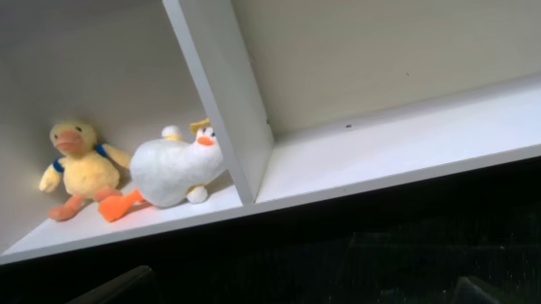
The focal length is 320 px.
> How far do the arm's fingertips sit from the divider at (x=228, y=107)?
9.7 in.
